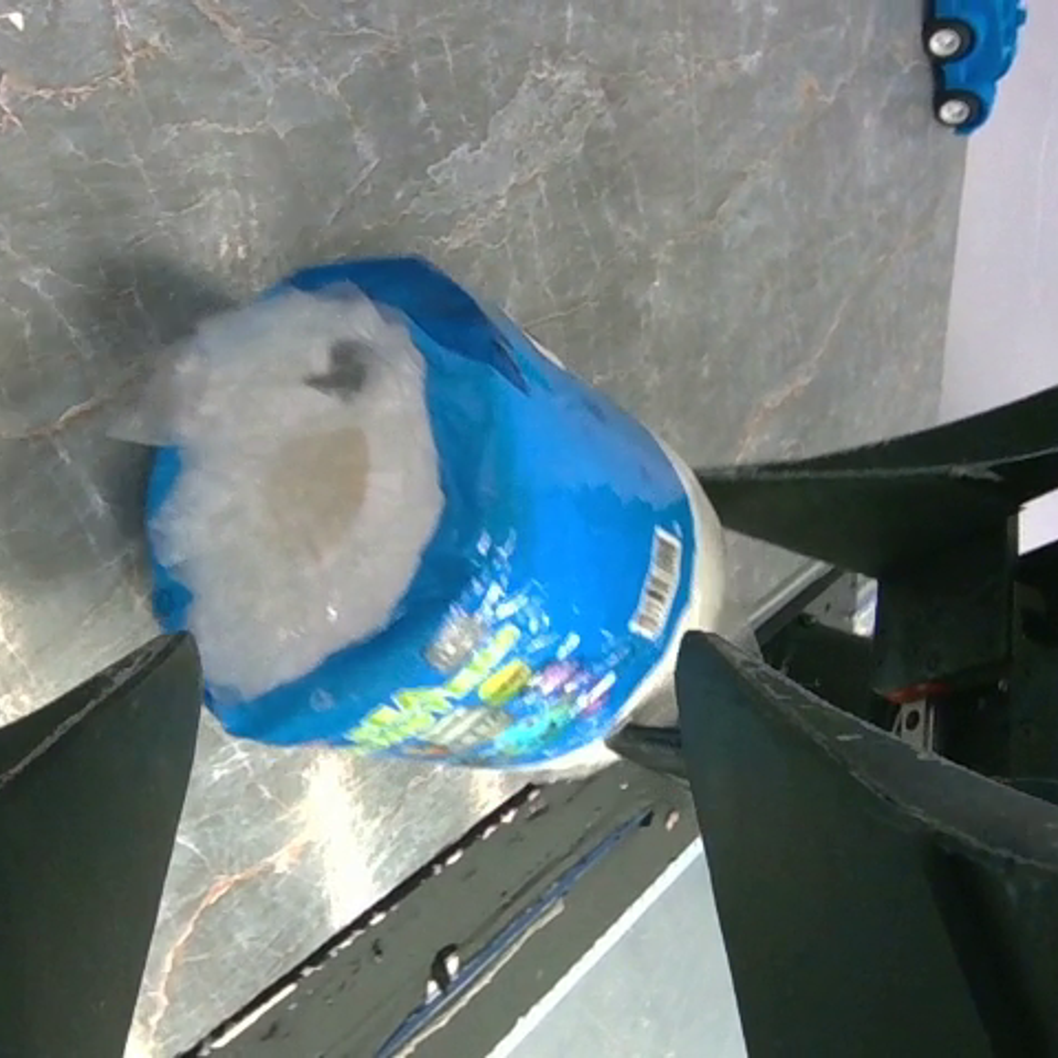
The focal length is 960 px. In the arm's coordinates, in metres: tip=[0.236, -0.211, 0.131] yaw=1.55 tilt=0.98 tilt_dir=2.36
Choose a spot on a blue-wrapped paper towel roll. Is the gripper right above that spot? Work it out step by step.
Blue-wrapped paper towel roll: pixel (437, 530)
Where the gripper would land: (181, 561)
Error right in the picture ≈ 0.027 m
Error up in the picture ≈ 0.011 m
Picture right, in the arm's axes = (cos(yaw), sin(yaw)) = (cos(1.55), sin(1.55)) = (0.021, 1.000)
Picture up, in the arm's axes = (-sin(yaw), cos(yaw)) = (-1.000, 0.021)
Move = error right × picture right + error up × picture up = 0.027 × (0.021, 1.000) + 0.011 × (-1.000, 0.021) = (-0.010, 0.027) m
Goal = tip + move = (0.236, -0.211) + (-0.010, 0.027) = (0.226, -0.184) m
Distance to move = √((-0.010)² + 0.027²) = 0.029 m
Lined up (within 0.02 m)? 0.029 ≥ 0.02, so no
